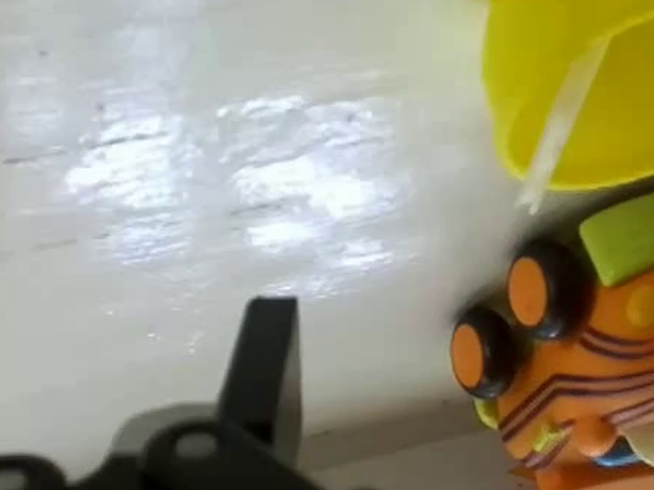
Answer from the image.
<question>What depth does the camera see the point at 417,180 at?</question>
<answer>Maybe 27.3cm.</answer>
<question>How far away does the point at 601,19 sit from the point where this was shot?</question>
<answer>Depth: 17.4cm.</answer>
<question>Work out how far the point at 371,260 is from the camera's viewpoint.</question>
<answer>I'd estimate 30.8cm.</answer>
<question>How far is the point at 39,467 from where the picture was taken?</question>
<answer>Depth: 11.2cm.</answer>
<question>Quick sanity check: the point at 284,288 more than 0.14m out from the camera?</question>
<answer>yes</answer>
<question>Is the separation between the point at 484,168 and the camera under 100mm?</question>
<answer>no</answer>
